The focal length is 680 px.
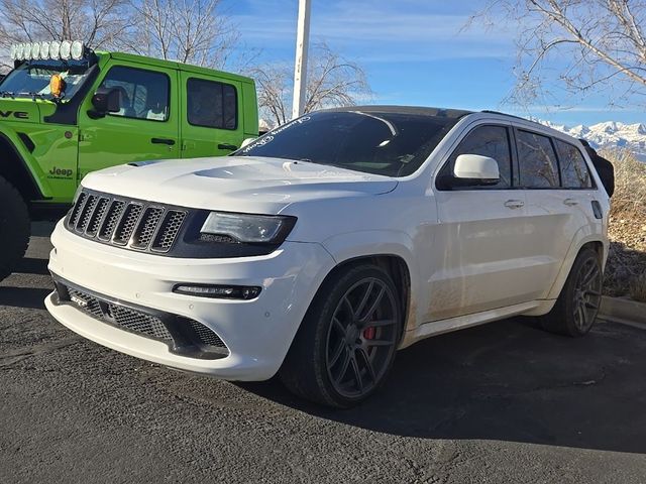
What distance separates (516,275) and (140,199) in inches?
102

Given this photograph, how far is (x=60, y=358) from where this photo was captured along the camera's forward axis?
4.09 m

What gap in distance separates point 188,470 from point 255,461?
30 centimetres

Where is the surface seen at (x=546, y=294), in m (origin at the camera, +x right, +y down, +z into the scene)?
(1.69, 0.40, 5.14)

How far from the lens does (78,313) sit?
3697 mm

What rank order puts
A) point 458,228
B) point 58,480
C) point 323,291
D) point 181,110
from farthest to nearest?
point 181,110
point 458,228
point 323,291
point 58,480

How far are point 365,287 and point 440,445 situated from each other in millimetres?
879

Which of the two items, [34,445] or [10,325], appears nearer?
[34,445]

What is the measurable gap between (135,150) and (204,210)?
3.75 m

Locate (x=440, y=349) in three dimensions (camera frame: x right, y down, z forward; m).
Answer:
(0.86, 0.78, 4.94)

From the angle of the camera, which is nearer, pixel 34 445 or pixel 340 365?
pixel 34 445

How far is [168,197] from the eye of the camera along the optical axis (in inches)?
132

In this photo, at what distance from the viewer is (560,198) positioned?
517 centimetres

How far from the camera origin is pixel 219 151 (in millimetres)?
7453

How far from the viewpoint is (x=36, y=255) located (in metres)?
7.10

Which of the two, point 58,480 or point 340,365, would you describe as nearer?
point 58,480

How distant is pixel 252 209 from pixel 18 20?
85.2 feet

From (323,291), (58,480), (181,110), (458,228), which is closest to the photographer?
(58,480)

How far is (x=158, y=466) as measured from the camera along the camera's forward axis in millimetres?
2896

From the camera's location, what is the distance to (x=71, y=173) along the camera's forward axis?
246 inches

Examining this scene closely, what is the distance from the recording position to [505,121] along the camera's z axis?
16.1 ft

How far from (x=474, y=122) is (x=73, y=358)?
2.98 m

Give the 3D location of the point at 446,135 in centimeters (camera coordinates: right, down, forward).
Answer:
(79, -68, 433)
